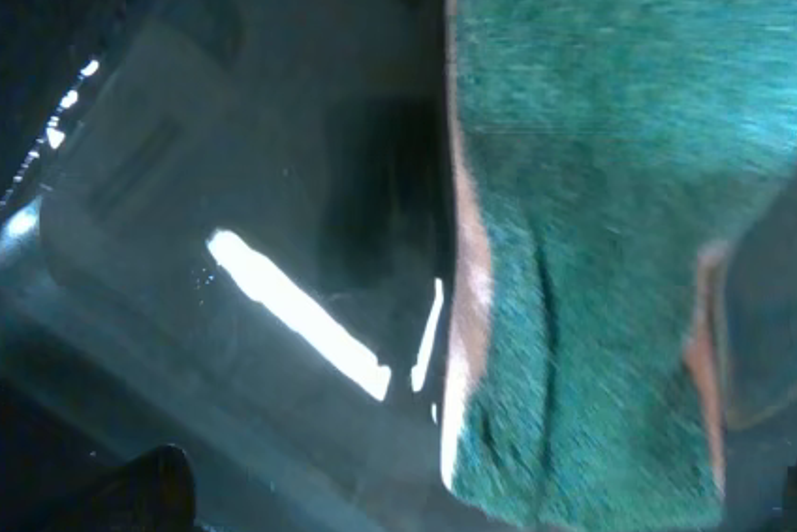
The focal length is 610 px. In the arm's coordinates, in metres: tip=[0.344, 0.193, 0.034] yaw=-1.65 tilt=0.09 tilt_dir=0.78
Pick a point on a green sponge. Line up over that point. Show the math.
Green sponge: pixel (643, 72)
Spot straight below the gripper: (496, 355)
Error right in the image ≈ 0.023 m
Error up in the image ≈ 0.059 m
Image right, in the arm's axes = (cos(yaw), sin(yaw)) = (cos(-1.65), sin(-1.65)) = (-0.079, -0.997)
Image up, in the arm's axes = (-sin(yaw), cos(yaw)) = (0.997, -0.079)
Move = error right * image right + error up * image up = 0.023 * (-0.079, -0.997) + 0.059 * (0.997, -0.079) = (0.057, -0.028) m
Goal = tip + move = (0.344, 0.193) + (0.057, -0.028) = (0.401, 0.165) m
Distance to move = sqrt(0.057^2 + (-0.028)^2) = 0.064 m
Lined up before moving (within 0.02 m)? 0.064 >= 0.02, so no
